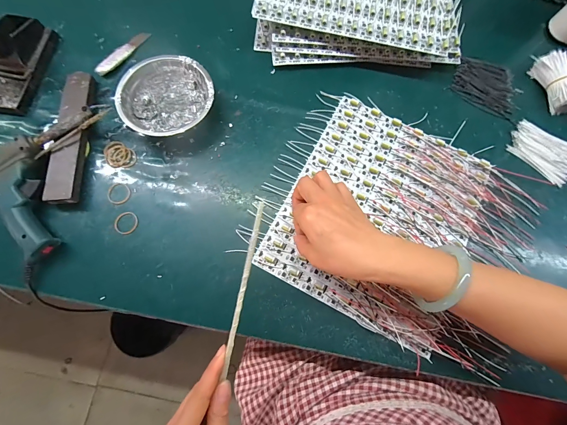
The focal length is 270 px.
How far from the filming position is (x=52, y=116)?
0.394 m

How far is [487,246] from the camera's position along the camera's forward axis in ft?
1.181

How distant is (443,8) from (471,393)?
554 mm

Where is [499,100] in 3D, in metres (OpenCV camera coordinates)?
(0.336, -0.174, 0.420)

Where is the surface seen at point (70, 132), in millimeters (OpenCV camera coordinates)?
(-285, -107, 360)

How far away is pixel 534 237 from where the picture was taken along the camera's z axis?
367 millimetres

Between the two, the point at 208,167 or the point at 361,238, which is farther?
the point at 208,167

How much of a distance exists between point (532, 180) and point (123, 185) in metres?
0.578

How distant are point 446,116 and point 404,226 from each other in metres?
0.196

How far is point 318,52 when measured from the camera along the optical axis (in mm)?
415

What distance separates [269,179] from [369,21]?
0.903 ft

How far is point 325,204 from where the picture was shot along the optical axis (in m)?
0.289

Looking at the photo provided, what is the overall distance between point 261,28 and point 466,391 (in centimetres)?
62.0

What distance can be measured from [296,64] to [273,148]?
0.486 ft

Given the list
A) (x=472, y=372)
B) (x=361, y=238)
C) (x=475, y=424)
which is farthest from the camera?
(x=475, y=424)

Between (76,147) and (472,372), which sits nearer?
(472,372)

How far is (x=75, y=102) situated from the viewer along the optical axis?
1.245 ft

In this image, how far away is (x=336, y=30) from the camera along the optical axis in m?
0.389

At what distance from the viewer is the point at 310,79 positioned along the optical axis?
1.374 feet

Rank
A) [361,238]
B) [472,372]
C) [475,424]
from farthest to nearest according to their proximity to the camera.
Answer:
[475,424] > [472,372] > [361,238]

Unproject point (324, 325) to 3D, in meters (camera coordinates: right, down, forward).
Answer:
(0.050, 0.138, 0.330)

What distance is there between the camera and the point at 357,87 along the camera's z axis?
417 mm
